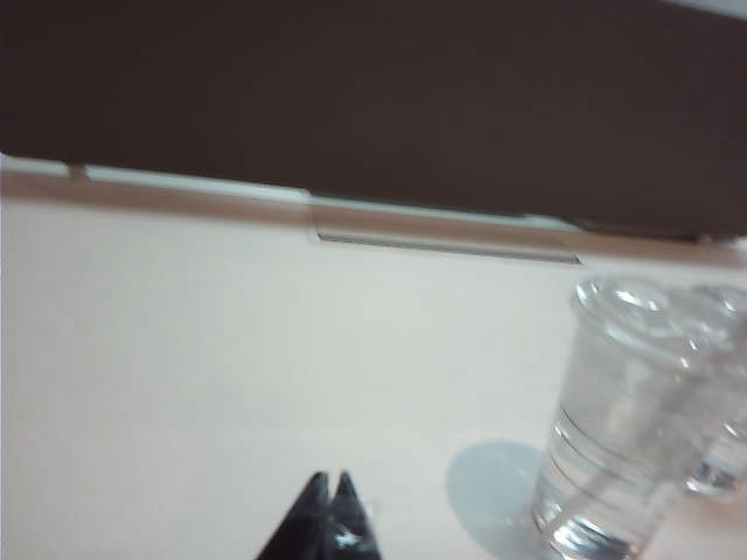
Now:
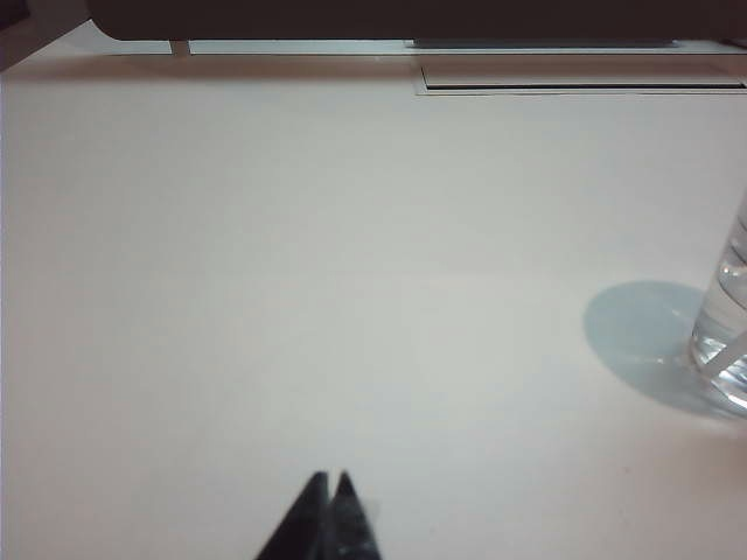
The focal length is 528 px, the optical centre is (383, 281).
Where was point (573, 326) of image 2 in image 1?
[437, 485]
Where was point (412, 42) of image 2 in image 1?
[308, 192]
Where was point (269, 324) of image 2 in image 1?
[144, 485]
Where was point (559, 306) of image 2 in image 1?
[426, 464]
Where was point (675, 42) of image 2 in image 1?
[526, 215]
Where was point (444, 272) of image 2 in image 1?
[324, 427]
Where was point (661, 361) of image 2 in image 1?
[509, 522]
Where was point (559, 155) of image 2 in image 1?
[431, 313]
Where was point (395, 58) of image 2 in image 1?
[291, 206]
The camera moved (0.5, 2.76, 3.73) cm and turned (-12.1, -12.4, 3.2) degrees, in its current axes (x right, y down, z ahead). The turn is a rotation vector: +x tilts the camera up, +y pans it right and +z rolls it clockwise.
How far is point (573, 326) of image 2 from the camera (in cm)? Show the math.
Match in image 1: (437, 485)
Lens distortion: small
Corrected for the turn = (437, 485) rotated by (12.1, 12.4, -3.2) degrees = (559, 365)
Shift in y = 365 - 326 = 39 px
Pixels from centre = 365 - 281 = 84 px
Depth = (focal length · move down - pixels from centre · move ahead) / shift = (528 · 2.76 - 84 · 3.73) / 39 = (1457.28 - 313.32) / 39 = 1143.96 / 39 = 29.3 cm
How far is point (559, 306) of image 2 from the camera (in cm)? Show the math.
Match in image 1: (426, 464)
Lens distortion: small
Corrected for the turn = (426, 464) rotated by (12.1, 12.4, -3.2) degrees = (547, 345)
Shift in y = 345 - 306 = 39 px
Pixels from centre = 345 - 281 = 64 px
Depth = (focal length · move down - pixels from centre · move ahead) / shift = (528 · 2.76 - 64 · 3.73) / 39 = (1457.28 - 238.72) / 39 = 1218.56 / 39 = 31.2 cm
